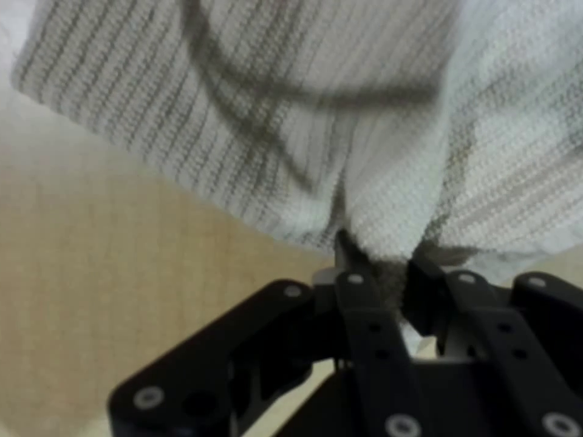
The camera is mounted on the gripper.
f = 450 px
Please determine how far apart pixel <502, 158> and pixel <433, 70> are. Report lengths in centimeters. Tell me briefly. Around 4.0 centimetres, point to point.
Distance of pixel <293, 60> from camera < 20 centimetres? Yes
Between pixel <395, 44> and pixel <215, 355>, what's closest to the camera? Tell me briefly. Going with pixel <215, 355>.
Depth reading at pixel <138, 285>? Report lengths in centimeters. Tell me briefly. Pixel <138, 285> sits about 19.1 centimetres away.
Along the viewing direction, how far away is pixel <433, 70>? Report lengths in centimeters. Tell me briefly. Estimated at 14.2 centimetres.
Quick one: pixel <502, 158> nearer the lens than pixel <468, 416>? No
Pixel <468, 416> and pixel <293, 60>: distance? Report lengths in centimeters. Tell me briefly. Best guess: 11.9 centimetres.
